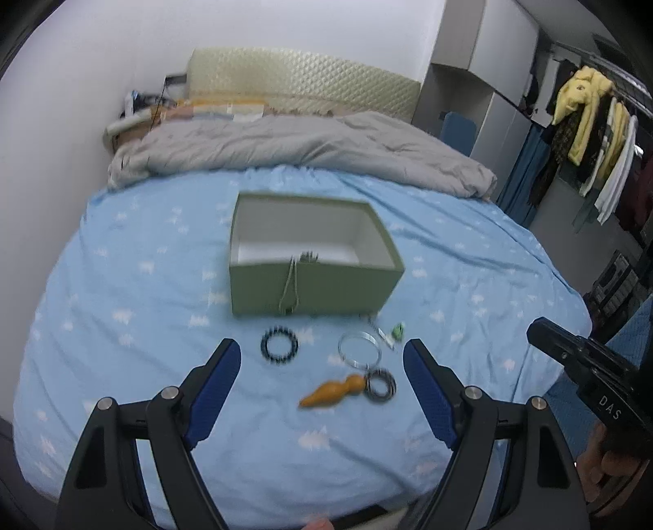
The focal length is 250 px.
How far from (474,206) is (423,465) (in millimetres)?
999

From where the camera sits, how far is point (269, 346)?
0.334 metres

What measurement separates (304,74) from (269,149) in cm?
119.7

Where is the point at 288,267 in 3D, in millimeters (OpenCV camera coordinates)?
(-41, -8, 310)

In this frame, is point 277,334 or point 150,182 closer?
point 277,334

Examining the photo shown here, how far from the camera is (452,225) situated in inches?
28.48

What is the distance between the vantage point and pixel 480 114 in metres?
1.433

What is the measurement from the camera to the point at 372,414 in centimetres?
28.4

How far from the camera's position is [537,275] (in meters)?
0.632

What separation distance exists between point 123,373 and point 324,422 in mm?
277

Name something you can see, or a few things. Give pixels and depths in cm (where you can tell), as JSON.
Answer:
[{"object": "patterned ring", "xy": [380, 383]}, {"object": "black bead bracelet", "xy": [280, 344]}, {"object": "open green box", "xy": [314, 292], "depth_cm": 35.0}, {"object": "silver bangle", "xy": [358, 349]}, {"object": "bead chain", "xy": [290, 288]}, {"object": "grey duvet", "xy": [294, 148], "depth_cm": 73.9}]

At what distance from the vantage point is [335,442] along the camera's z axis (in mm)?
249

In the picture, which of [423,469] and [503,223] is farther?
[503,223]

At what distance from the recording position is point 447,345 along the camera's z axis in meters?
0.387

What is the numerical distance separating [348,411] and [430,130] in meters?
2.377

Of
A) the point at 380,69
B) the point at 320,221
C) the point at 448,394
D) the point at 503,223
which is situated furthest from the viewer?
the point at 380,69

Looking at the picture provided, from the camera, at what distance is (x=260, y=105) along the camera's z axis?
1.230m

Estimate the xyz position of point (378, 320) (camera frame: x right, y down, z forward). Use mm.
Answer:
(96, 77, 408)
